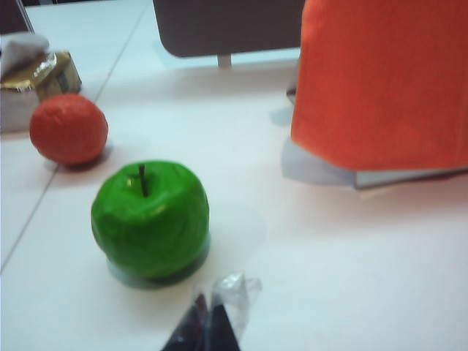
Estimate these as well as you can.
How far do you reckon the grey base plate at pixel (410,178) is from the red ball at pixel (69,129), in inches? 13.0 inches
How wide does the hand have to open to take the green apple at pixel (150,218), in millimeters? 78 millimeters
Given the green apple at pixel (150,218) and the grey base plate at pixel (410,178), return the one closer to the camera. The green apple
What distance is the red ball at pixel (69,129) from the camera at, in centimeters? 32.8 centimeters
